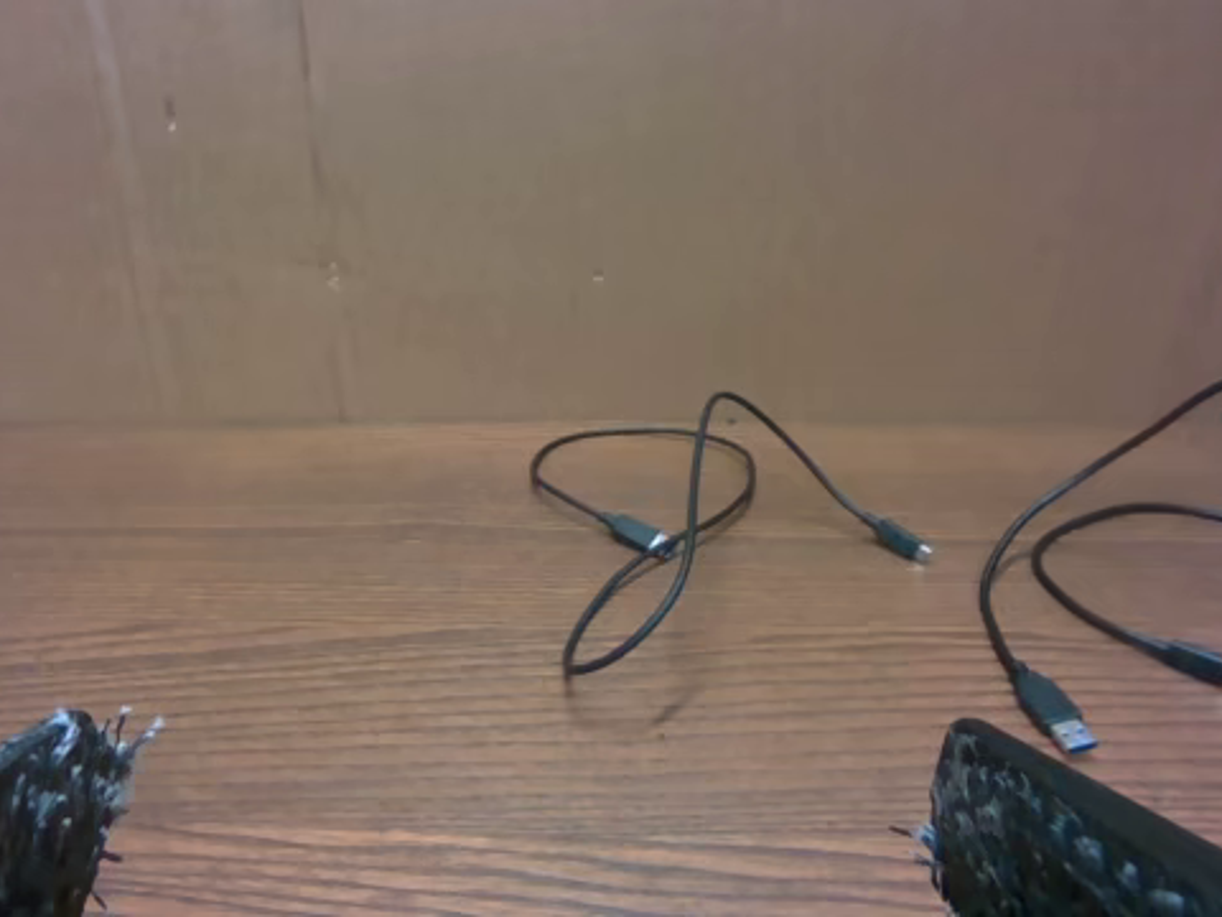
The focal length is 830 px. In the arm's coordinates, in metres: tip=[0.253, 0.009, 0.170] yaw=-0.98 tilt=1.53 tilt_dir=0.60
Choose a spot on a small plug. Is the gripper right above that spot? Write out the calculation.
Small plug: pixel (1195, 661)
Spot straight below the gripper: below the picture
Error right in the picture ~ 0.290 m
Error up in the picture ~ 0.221 m
Picture right, in the arm's axes = (cos(yaw), sin(yaw)) = (cos(-0.98), sin(-0.98)) = (0.557, -0.830)
Picture up, in the arm's axes = (-sin(yaw), cos(yaw)) = (0.830, 0.557)
Move = error right * picture right + error up * picture up = 0.290 * (0.557, -0.830) + 0.221 * (0.830, 0.557) = (0.345, -0.118) m
New position = tip + move = (0.253, 0.009) + (0.345, -0.118) = (0.598, -0.109) m
Length of the move = sqrt(0.345**2 + (-0.118)**2) = 0.365 m
Lined up (within 0.02 m)? 0.365 >= 0.02, so no
